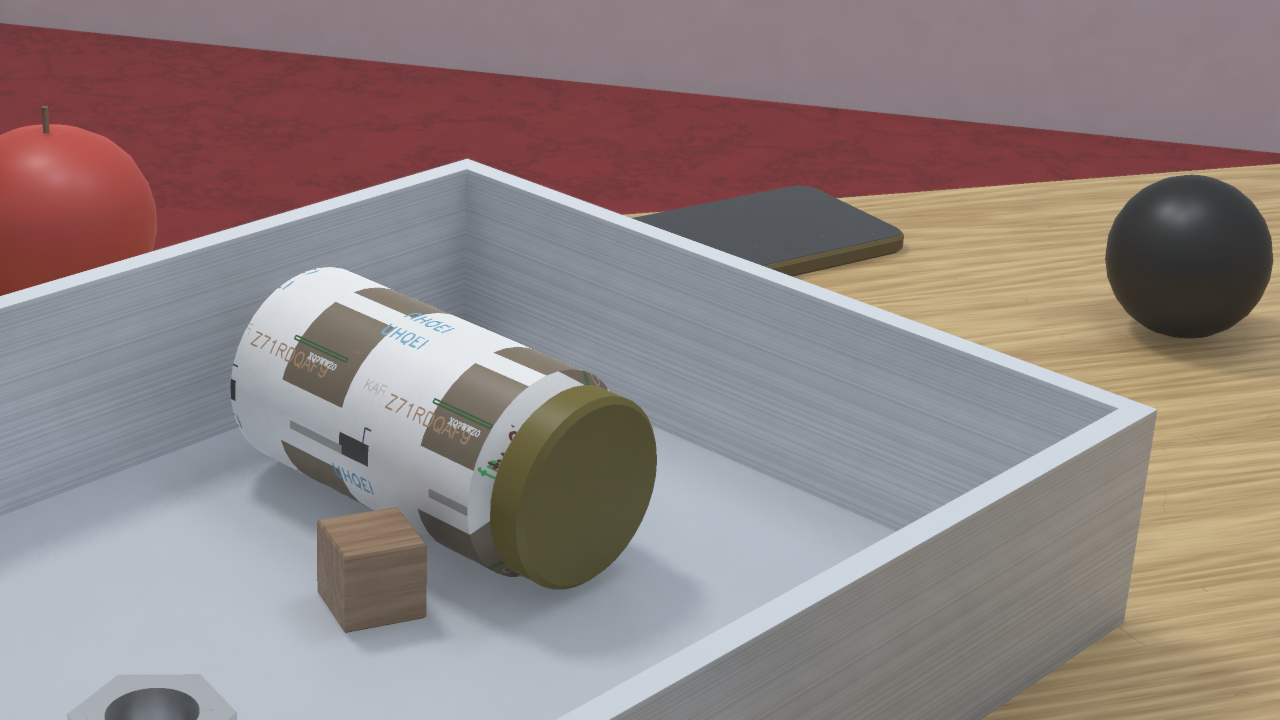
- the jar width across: 0.06m
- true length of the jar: 0.15m
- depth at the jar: 0.70m
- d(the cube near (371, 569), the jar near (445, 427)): 0.05m
